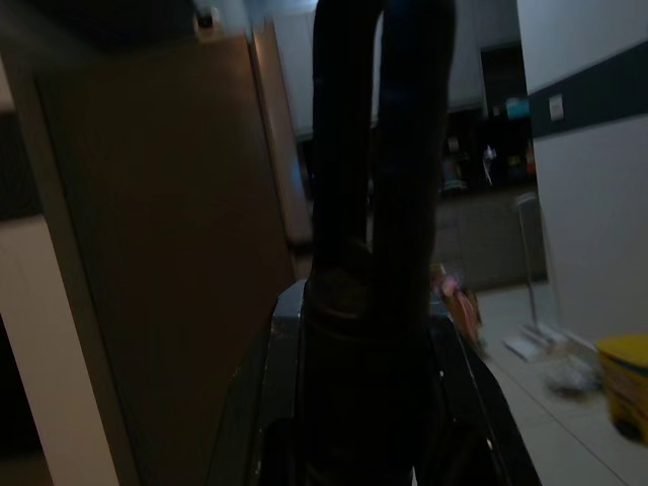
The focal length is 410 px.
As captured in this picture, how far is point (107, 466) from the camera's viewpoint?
93.3cm

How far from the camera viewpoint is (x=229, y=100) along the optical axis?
853mm

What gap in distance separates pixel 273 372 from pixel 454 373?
3.1 centimetres

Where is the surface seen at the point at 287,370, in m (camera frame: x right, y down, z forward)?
(-0.007, 0.022, 0.068)

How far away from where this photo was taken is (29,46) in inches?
34.75

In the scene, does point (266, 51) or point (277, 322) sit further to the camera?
point (266, 51)

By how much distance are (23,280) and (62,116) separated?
1.240 ft

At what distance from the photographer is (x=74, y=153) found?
86.6 cm

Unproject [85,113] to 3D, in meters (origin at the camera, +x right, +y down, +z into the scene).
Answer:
(-0.524, -0.282, 0.854)

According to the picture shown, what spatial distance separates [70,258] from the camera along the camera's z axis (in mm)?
882

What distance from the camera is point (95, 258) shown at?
0.89 metres

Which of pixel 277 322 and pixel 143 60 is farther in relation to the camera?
pixel 143 60

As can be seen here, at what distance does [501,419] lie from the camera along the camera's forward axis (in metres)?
0.06

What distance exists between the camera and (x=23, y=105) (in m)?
0.83

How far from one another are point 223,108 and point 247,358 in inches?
34.13

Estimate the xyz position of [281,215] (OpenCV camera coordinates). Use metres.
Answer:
(-0.098, -0.062, 0.879)

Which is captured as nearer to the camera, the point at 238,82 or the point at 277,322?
the point at 277,322

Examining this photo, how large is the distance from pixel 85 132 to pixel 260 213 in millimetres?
422

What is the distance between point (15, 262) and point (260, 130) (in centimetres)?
62.8

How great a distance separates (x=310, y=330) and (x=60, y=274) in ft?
3.27

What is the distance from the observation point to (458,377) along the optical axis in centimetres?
6.7
